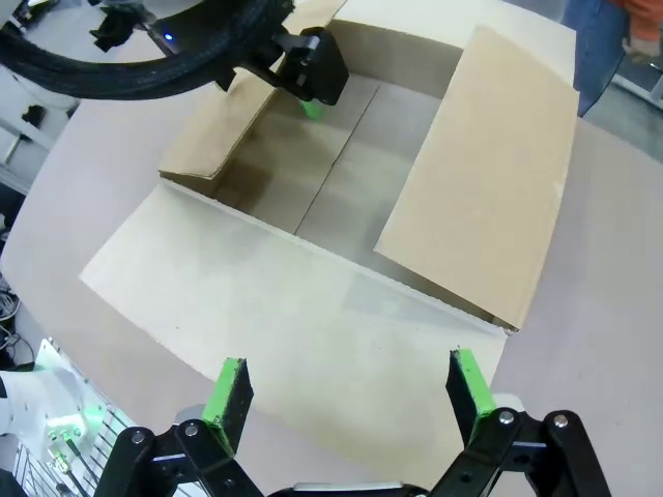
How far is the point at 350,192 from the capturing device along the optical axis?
0.402 metres

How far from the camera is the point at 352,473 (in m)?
0.331

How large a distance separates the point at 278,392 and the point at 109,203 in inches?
16.13

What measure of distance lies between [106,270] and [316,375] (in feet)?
0.669

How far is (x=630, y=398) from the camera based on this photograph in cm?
29.1

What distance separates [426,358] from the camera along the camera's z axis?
243mm

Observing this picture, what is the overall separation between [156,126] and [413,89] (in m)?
0.367

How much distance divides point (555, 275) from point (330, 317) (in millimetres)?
249

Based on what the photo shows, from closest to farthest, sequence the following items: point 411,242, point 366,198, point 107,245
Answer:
point 411,242, point 107,245, point 366,198

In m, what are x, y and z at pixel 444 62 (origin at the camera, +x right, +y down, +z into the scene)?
(0.120, -0.207, 0.351)

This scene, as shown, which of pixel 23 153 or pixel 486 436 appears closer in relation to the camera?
pixel 486 436

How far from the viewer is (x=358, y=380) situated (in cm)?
23.7

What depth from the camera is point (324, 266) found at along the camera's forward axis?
0.929ft

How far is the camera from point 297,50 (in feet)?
0.704

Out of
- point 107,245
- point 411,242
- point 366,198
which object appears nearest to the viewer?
point 411,242

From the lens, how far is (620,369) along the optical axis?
0.992 feet

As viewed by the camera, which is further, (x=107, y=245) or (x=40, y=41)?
(x=40, y=41)

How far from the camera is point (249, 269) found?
0.285 meters

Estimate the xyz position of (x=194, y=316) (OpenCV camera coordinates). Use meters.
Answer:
(-0.103, 0.045, 0.265)

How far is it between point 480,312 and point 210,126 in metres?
0.285

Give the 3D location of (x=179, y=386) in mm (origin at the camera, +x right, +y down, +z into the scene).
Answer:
(-173, 148, 385)

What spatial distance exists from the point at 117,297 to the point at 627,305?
1.645 ft

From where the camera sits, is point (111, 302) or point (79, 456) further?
point (79, 456)
